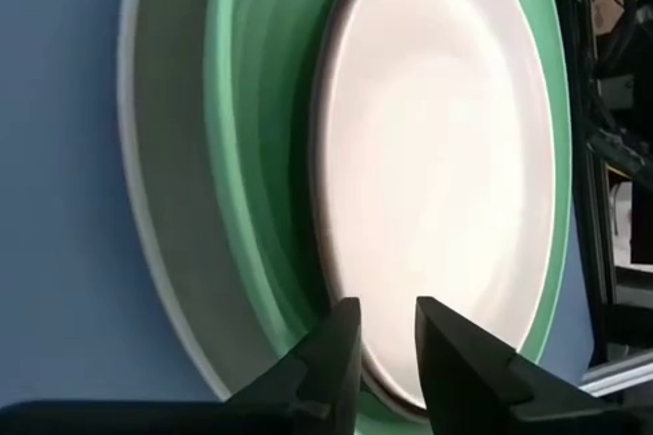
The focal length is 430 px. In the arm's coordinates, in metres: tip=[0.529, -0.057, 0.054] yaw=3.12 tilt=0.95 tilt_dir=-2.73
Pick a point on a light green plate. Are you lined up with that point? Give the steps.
Light green plate: pixel (264, 222)
Where the gripper would land if lowered straight down: (313, 305)
Offset right in the image ~ -0.017 m
Offset up in the image ~ 0.023 m
Image right, in the arm's axes = (cos(yaw), sin(yaw)) = (cos(3.12), sin(3.12)) = (-1.000, 0.022)
Image up, in the arm's axes = (-sin(yaw), cos(yaw)) = (-0.022, -1.000)
Move = offset right * image right + offset up * image up = -0.017 * (-1.000, 0.022) + 0.023 * (-0.022, -1.000) = (0.016, -0.023) m
New position = tip + move = (0.529, -0.057) + (0.016, -0.023) = (0.545, -0.080) m
Length of the move = sqrt(0.016**2 + (-0.023)**2) = 0.028 m
Lined up (within 0.02 m)? 0.028 >= 0.02, so no
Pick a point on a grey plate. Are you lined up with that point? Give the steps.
Grey plate: pixel (154, 194)
Where the gripper would land if lowered straight down: (313, 305)
Offset right in the image ~ -0.041 m
Offset up in the image ~ 0.029 m
Image right, in the arm's axes = (cos(yaw), sin(yaw)) = (cos(3.12), sin(3.12)) = (-1.000, 0.022)
Image up, in the arm's axes = (-sin(yaw), cos(yaw)) = (-0.022, -1.000)
Move = offset right * image right + offset up * image up = -0.041 * (-1.000, 0.022) + 0.029 * (-0.022, -1.000) = (0.040, -0.030) m
New position = tip + move = (0.529, -0.057) + (0.040, -0.030) = (0.569, -0.087) m
Length of the move = sqrt(0.040**2 + (-0.030)**2) = 0.050 m
Lined up (within 0.02 m)? 0.050 >= 0.02, so no
